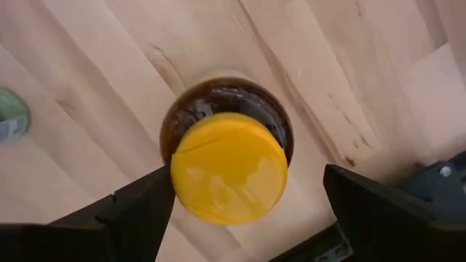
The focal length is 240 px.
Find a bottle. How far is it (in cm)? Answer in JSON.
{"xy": [227, 132], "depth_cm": 8.9}
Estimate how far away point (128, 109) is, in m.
0.219
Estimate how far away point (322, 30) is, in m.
0.205
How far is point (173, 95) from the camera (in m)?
0.217
